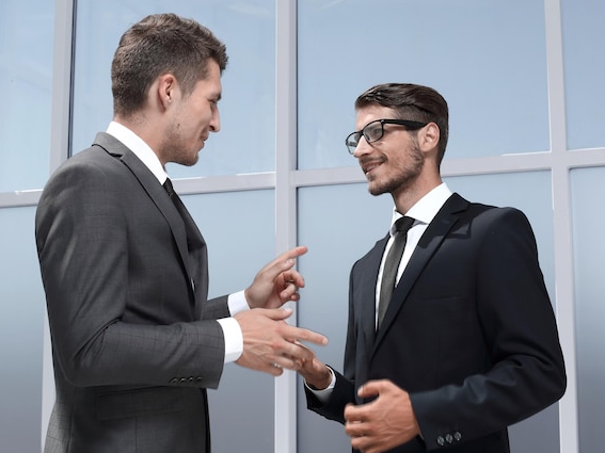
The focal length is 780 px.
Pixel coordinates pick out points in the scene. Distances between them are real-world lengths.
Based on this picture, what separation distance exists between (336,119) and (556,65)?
1.05 meters

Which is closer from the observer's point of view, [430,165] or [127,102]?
[127,102]

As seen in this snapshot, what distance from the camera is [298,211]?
3805 millimetres

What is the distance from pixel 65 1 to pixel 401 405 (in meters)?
3.49

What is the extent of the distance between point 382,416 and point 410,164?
784 millimetres

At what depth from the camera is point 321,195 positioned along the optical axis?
376 cm

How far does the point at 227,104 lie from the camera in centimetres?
402

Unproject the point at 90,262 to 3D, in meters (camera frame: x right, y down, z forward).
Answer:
(-0.37, 0.06, 1.38)

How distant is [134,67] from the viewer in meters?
1.63

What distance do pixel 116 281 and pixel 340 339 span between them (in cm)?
234

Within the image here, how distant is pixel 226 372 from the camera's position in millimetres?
3872

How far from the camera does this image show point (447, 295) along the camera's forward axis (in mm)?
1864

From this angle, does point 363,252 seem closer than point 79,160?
No

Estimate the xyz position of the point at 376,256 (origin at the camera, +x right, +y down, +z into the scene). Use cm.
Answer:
(20, 8, 216)

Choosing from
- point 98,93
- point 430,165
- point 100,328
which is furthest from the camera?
point 98,93

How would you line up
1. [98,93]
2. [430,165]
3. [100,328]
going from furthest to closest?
[98,93] > [430,165] > [100,328]

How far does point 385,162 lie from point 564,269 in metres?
1.39

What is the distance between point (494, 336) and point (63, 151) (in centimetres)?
311

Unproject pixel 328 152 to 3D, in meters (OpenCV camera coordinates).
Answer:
(0.12, -0.36, 3.80)

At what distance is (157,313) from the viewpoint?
1.50 metres

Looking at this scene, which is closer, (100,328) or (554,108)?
(100,328)

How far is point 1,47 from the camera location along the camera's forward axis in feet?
15.1

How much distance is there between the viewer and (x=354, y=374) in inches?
84.3
